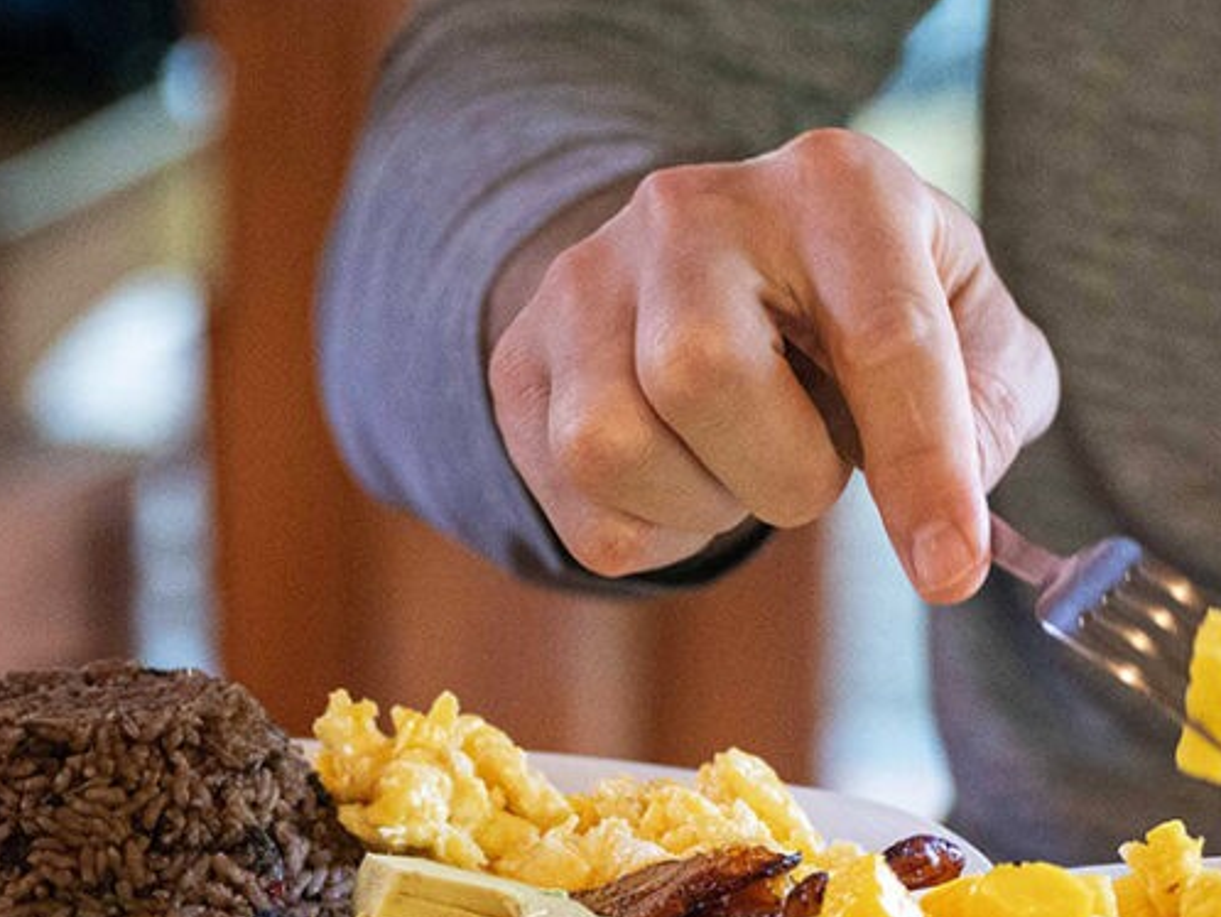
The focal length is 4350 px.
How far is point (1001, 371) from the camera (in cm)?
97.4
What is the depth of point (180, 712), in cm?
93.7
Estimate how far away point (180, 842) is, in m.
0.914
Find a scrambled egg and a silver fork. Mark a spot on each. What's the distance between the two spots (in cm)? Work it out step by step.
Scrambled egg: at (525, 815), depth ≈ 98.7 cm
Silver fork: at (1124, 619), depth ≈ 89.8 cm
Offset across the image ≈ 13.6 cm
Depth offset = 98.7 − 89.8 = 8.9 cm
Total distance = √(offset across the image² + depth offset²) = √(13.6² + 8.9²) = 16.3 cm
